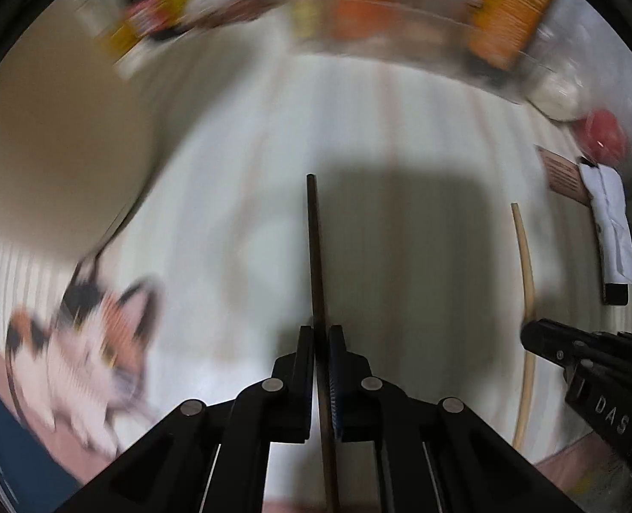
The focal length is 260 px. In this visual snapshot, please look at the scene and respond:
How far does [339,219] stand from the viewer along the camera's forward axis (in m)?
0.142

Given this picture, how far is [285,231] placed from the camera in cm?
14.1

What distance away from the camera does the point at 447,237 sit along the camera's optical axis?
0.139 meters

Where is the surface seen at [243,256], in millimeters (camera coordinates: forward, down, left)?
(138, 0, 39)

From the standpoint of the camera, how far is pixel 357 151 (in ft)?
0.501

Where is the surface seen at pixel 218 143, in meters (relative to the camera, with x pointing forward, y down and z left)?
(0.155, -0.076, 0.065)

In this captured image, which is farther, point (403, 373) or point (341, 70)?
point (341, 70)

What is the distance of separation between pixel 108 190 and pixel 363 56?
22.4 cm

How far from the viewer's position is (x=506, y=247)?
137 mm

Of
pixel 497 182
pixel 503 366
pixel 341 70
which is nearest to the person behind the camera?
pixel 503 366

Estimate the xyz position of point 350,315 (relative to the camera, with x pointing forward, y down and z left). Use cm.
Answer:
(13.0, 3.0, -1.8)

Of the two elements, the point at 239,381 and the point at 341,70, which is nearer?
the point at 239,381

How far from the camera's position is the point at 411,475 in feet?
0.124

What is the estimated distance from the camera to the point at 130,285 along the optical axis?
134 millimetres

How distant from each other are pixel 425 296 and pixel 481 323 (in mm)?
41

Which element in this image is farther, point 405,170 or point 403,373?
point 405,170

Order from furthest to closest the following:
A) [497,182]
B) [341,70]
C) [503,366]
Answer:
[341,70] > [497,182] > [503,366]

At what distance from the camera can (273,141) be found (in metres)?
0.155

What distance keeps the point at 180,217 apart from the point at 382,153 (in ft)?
0.431

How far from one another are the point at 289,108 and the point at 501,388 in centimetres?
23.3

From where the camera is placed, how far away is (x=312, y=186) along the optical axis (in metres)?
0.147

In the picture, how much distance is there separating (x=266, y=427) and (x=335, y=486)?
96mm

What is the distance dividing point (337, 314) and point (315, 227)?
0.048 metres
